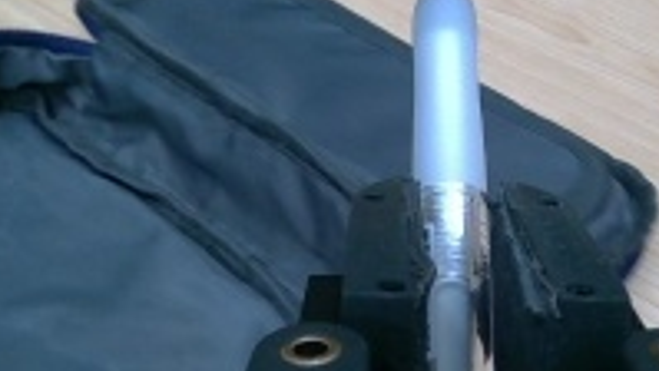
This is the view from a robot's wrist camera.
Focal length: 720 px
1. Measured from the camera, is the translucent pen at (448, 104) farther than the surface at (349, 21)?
nope
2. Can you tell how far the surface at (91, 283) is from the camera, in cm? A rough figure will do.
approximately 22 centimeters
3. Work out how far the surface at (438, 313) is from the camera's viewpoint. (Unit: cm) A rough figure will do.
approximately 9 centimeters
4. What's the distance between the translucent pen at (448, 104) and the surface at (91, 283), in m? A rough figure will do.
approximately 0.15 meters
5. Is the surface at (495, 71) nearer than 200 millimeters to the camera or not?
nope
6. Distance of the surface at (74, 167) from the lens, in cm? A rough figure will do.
approximately 26 centimeters
